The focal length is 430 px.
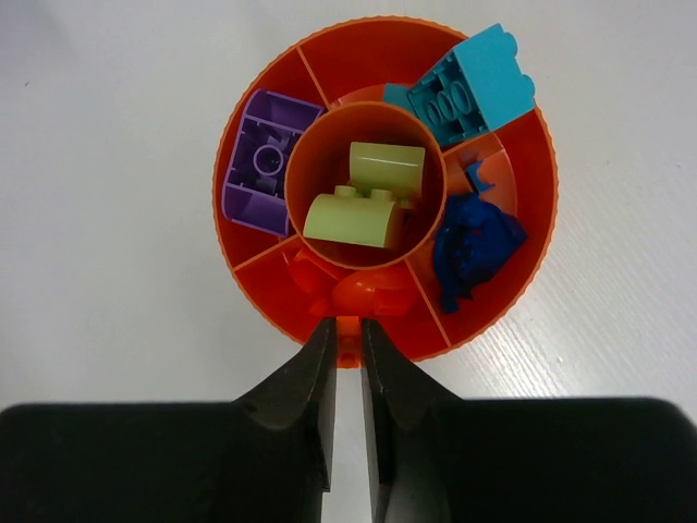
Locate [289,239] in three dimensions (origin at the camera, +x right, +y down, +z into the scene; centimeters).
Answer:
(-3.0, -1.2, 18.9)

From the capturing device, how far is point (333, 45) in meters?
0.190

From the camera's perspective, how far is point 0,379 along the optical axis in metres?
0.338

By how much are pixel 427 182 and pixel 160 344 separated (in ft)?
0.773

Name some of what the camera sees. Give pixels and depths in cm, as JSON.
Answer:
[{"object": "orange dish", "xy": [370, 56], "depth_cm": 20.1}]

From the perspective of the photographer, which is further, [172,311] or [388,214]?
[172,311]

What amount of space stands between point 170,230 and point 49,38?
172 millimetres

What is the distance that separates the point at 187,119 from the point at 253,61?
0.061m

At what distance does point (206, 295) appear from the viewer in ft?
0.987

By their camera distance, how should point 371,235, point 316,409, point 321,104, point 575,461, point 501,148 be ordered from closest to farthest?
1. point 575,461
2. point 316,409
3. point 371,235
4. point 321,104
5. point 501,148

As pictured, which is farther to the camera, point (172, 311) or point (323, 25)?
point (172, 311)

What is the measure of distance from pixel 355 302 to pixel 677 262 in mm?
191

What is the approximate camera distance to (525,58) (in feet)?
0.835

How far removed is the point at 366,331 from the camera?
13.0 centimetres

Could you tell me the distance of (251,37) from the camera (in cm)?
28.6

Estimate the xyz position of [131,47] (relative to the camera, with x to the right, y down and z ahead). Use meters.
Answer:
(-0.161, -0.157, 0.303)

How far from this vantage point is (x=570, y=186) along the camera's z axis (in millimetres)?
253

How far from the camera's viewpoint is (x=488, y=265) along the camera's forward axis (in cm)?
21.1
